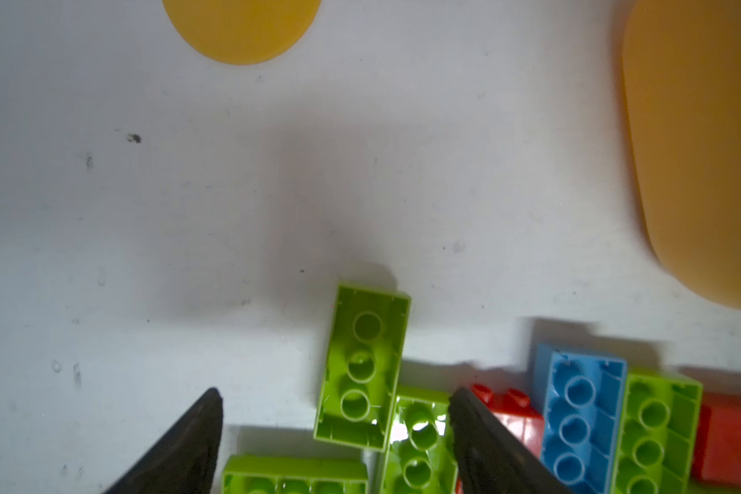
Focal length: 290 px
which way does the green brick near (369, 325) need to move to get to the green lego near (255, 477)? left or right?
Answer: left
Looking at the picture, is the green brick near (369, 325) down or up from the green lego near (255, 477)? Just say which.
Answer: up
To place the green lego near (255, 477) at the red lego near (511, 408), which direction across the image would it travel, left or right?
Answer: right
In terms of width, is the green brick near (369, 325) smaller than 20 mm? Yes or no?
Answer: No
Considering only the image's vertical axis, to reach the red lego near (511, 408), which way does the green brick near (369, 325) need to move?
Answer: down
